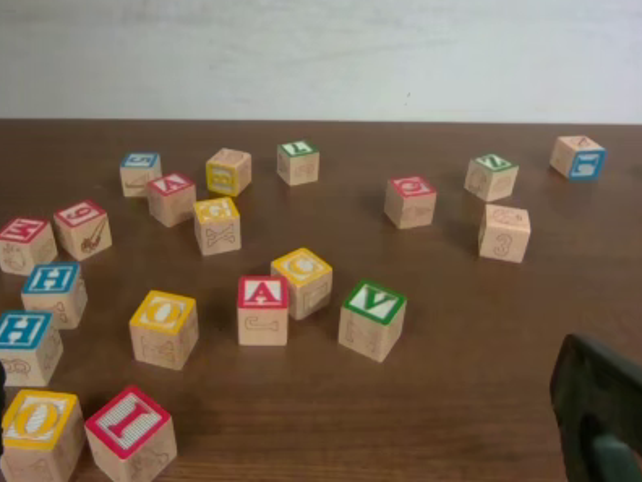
* **the red-faced cube seen at <25, 241> left/right from fingers:** 16.6 cm to the left.
* **lateral move to align with the yellow-faced cube seen at <166, 328>:** 5.3 cm to the left.
* **gripper advance needed to reach the red-faced cube seen at <25, 241>:** 24.4 cm.
* **gripper approach distance the yellow-faced cube seen at <166, 328>:** 15.9 cm.
